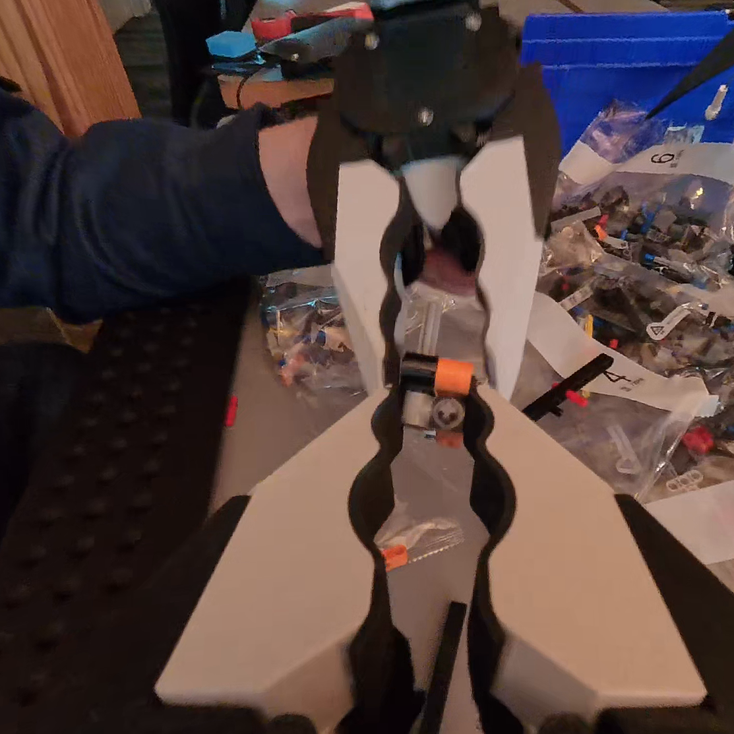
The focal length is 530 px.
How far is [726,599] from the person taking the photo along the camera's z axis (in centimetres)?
6.6

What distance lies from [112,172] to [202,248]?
67mm

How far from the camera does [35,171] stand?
0.382 metres

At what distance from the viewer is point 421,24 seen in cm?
22.7

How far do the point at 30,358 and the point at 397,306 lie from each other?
46.1 centimetres

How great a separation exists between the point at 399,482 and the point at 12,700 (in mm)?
195

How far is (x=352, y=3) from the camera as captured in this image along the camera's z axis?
1.130 m

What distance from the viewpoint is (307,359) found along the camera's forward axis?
0.375 meters

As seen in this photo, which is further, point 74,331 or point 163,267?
point 74,331

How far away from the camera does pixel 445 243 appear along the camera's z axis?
0.841 ft

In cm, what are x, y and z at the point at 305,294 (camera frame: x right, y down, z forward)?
(-4.3, -5.1, 41.5)

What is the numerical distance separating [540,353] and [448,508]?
4.99 inches

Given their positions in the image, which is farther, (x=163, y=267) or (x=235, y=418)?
(x=163, y=267)

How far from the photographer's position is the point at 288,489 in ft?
0.312

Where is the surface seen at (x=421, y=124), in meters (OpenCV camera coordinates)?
(0.022, -0.090, 0.215)

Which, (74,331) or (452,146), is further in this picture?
(74,331)

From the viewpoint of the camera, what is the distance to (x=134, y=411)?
1.106 feet

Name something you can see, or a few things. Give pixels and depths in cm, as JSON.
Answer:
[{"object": "beam", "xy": [454, 373], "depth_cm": 12.0}]
